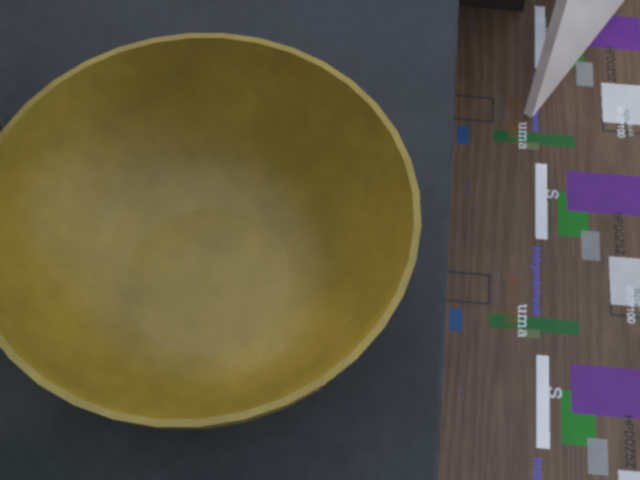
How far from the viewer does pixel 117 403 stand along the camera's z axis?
41.2 cm

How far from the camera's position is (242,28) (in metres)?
0.556

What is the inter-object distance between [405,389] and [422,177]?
0.112 metres

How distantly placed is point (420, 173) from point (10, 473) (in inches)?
9.32

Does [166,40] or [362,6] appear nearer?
[166,40]

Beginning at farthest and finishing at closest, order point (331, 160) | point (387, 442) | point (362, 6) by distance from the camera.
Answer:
point (362, 6), point (331, 160), point (387, 442)

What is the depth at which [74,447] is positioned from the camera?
0.442m

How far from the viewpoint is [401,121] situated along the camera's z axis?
1.725ft

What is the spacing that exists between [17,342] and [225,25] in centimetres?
22.8

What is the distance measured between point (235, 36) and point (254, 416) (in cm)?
18.0

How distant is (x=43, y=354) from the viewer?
1.374 feet

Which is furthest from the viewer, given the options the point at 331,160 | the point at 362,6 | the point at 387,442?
the point at 362,6

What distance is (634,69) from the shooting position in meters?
1.570

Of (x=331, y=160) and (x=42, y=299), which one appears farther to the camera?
(x=331, y=160)

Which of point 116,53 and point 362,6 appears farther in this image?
point 362,6

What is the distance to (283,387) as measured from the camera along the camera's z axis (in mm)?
425

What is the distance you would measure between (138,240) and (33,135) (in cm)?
7.0

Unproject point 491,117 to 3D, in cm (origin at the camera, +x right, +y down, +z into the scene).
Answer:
(25.5, -18.2, 152.6)

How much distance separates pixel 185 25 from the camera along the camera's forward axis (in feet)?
1.828

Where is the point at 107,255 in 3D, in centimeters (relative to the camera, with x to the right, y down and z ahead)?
(-9.9, 0.7, 48.0)

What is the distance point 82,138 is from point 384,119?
0.463 ft

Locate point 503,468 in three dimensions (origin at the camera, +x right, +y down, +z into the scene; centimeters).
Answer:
(22.7, 28.2, 126.7)

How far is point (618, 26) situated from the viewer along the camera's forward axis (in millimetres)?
1611
